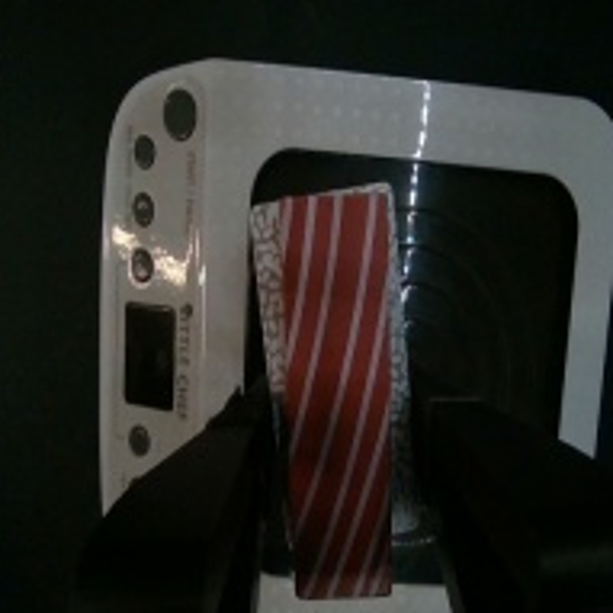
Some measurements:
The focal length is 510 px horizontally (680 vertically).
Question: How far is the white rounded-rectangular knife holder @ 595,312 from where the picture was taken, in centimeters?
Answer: It's 17.8 centimeters away.

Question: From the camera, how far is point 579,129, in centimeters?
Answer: 17.3 centimeters or so.

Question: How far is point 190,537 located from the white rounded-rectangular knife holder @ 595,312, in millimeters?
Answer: Roughly 161 millimeters.

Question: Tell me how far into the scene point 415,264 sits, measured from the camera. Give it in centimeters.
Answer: Depth: 17.9 centimeters.

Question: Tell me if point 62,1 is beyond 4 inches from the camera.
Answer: Yes.

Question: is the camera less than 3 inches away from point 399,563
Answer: No.

